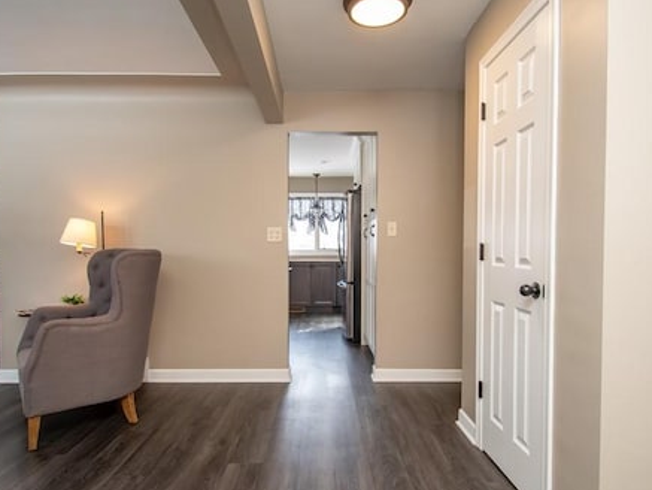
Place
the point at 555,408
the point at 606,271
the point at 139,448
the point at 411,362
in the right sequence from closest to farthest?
the point at 606,271 → the point at 555,408 → the point at 139,448 → the point at 411,362

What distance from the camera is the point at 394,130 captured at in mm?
3117

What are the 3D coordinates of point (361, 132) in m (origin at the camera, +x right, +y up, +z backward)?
(0.29, 0.91, -3.14)

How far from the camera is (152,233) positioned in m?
3.11

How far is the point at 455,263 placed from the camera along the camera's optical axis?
3.12 m

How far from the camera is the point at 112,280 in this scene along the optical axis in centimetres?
225

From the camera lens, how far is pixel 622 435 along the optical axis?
1.19m

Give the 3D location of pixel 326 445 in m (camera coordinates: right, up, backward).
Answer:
(0.00, -1.08, -2.08)

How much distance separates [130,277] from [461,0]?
7.66 ft

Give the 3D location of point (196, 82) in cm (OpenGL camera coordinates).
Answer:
(-97, 121, -289)

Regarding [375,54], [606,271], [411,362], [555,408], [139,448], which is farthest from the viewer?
[411,362]

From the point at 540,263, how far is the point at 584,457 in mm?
659

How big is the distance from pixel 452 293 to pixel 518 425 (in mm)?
1521

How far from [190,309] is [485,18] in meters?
2.78

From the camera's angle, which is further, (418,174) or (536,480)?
(418,174)

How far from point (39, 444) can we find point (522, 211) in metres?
2.73

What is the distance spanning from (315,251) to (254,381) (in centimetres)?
400

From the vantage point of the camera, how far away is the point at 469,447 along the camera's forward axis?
2.06 m

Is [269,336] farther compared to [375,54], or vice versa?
[269,336]

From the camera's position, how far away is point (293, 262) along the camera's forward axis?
6.46 metres

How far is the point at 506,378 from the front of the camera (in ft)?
5.81

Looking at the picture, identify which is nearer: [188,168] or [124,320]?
[124,320]

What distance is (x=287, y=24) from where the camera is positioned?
2159mm
